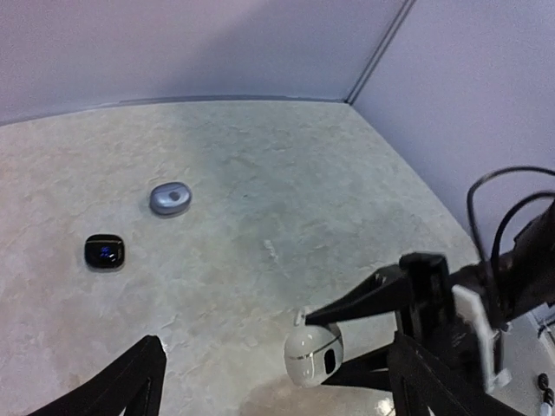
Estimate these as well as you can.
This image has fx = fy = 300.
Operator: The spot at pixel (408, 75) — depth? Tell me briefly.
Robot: About 837 mm.
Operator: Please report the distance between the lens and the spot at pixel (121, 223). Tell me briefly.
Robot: Estimated at 374 mm.
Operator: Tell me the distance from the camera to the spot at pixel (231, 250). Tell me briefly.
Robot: About 419 mm from the camera.
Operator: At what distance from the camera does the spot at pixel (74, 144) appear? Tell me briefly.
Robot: About 422 mm from the camera.
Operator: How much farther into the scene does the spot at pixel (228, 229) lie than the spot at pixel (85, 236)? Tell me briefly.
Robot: 102 mm.
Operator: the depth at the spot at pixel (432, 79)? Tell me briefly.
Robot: 773 mm or so.
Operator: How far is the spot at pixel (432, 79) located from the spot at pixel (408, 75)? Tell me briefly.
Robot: Around 89 mm.
